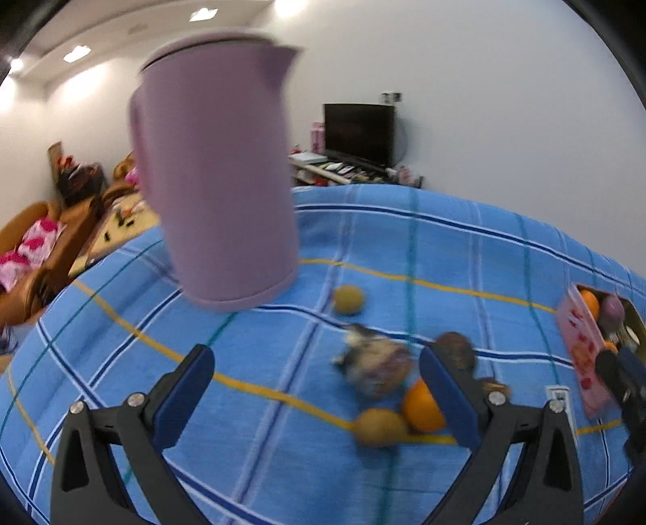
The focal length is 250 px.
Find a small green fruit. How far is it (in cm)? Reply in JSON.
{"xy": [348, 299], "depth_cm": 20.2}
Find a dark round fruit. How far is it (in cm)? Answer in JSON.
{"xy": [456, 349], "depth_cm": 14.7}
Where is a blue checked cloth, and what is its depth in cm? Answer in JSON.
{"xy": [250, 452], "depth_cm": 11.4}
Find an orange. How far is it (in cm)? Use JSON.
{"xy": [422, 406], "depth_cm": 11.7}
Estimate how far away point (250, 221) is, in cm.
18.1
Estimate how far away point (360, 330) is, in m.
0.15
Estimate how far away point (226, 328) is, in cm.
19.7
